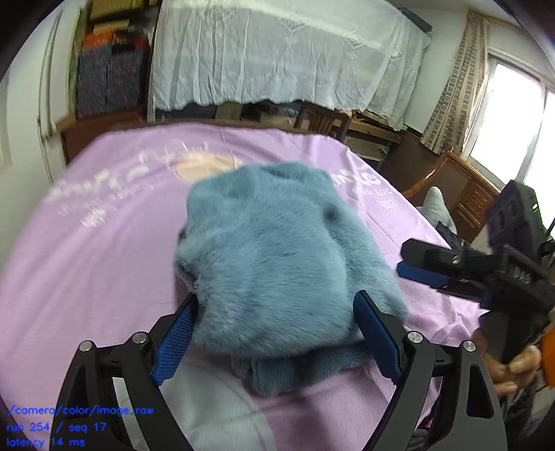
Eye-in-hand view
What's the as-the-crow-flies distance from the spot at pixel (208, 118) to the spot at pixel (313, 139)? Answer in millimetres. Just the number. 830
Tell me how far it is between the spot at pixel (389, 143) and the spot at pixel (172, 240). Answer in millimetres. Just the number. 1842
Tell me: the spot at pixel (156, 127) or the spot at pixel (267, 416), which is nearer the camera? spot at pixel (267, 416)
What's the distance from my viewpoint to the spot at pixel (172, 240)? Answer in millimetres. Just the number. 237
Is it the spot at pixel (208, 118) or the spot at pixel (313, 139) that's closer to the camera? spot at pixel (313, 139)
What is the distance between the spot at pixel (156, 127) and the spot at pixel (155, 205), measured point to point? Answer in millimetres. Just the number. 451
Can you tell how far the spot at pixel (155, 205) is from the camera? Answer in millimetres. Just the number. 274
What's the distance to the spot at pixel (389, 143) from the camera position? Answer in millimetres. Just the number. 1518
